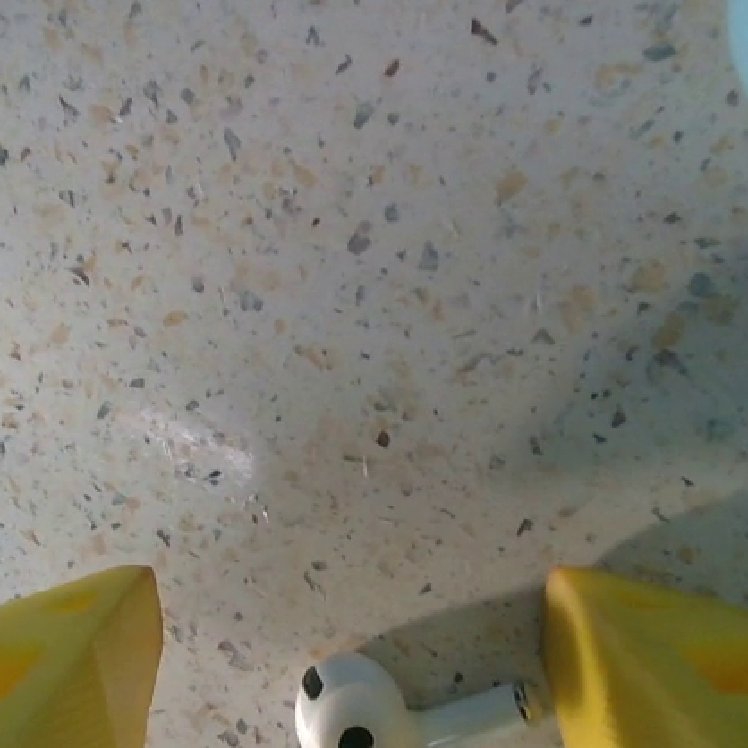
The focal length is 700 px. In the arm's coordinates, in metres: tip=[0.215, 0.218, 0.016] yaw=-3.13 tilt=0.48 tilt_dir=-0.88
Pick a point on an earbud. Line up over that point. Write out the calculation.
Earbud: pixel (351, 714)
Where the gripper would land: (368, 577)
Offset right in the image ≈ -0.001 m
Offset up in the image ≈ -0.018 m
Image right, in the arm's axes = (cos(yaw), sin(yaw)) = (cos(-3.13), sin(-3.13)) = (-1.000, -0.012)
Image up, in the arm's axes = (-sin(yaw), cos(yaw)) = (0.012, -1.000)
Move = offset right * image right + offset up * image up = -0.001 * (-1.000, -0.012) + (-0.018) * (0.012, -1.000) = (0.001, 0.018) m
Target = tip + move = (0.215, 0.218) + (0.001, 0.018) = (0.216, 0.236) m
Distance to move = sqrt(0.001^2 + 0.018^2) = 0.018 m
Lined up before moving (within 0.02 m)? 0.018 < 0.02, so yes
